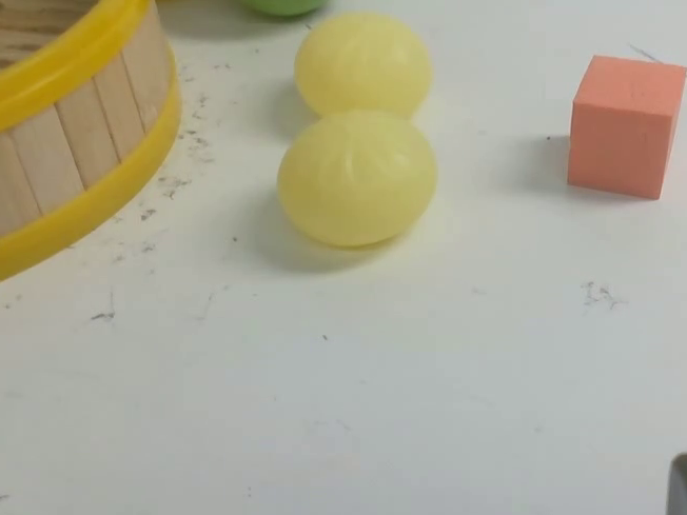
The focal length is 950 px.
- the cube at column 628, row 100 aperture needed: 3.6 cm
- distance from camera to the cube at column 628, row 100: 33.5 cm
